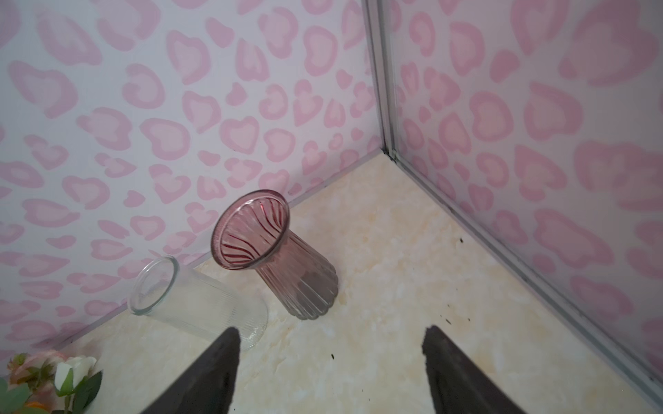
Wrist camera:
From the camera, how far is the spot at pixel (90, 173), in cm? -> 38.0 cm
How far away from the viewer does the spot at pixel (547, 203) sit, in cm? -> 31.1 cm
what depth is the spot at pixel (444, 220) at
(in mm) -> 422 mm
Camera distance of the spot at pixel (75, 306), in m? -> 0.517 m
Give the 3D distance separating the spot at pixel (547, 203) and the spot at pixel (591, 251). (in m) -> 0.071 m
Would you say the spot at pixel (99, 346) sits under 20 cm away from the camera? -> nope
